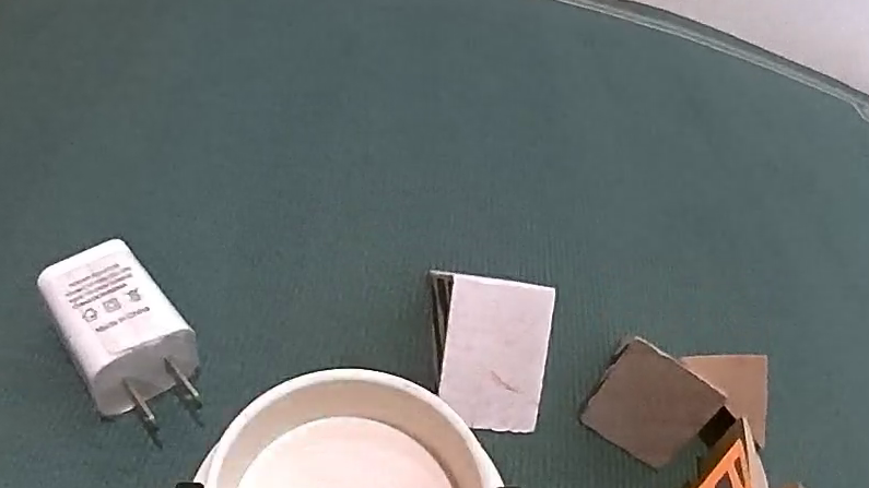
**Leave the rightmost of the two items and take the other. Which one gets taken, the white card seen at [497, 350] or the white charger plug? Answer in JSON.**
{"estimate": "the white charger plug"}

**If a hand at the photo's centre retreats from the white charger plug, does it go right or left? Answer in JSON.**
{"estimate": "right"}

